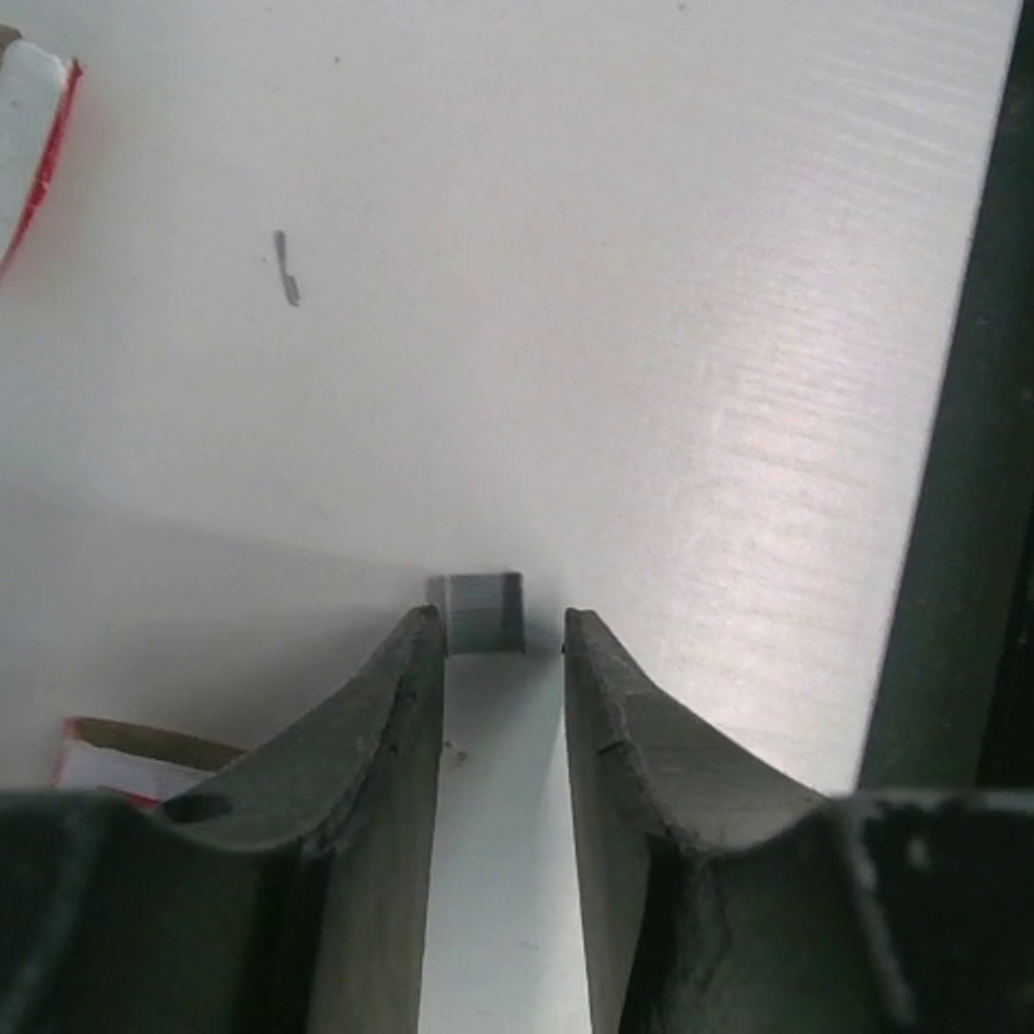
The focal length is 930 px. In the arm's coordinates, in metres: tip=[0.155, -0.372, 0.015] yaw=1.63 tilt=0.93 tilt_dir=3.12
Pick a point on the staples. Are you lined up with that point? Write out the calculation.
Staples: at (483, 610)
Where the gripper would land if lowered vertically: (499, 629)
Error right in the image ≈ -0.002 m
Error up in the image ≈ 0.003 m
Image right, in the arm's axes = (cos(yaw), sin(yaw)) = (cos(1.63), sin(1.63)) = (-0.059, 0.998)
Image up, in the arm's axes = (-sin(yaw), cos(yaw)) = (-0.998, -0.059)
Move = error right × image right + error up × image up = -0.002 × (-0.059, 0.998) + 0.003 × (-0.998, -0.059) = (-0.003, -0.002) m
Goal = tip + move = (0.155, -0.372) + (-0.003, -0.002) = (0.152, -0.374) m
Distance to move = √((-0.003)² + (-0.002)²) = 0.004 m
Lined up (within 0.02 m)? 0.004 < 0.02, so yes
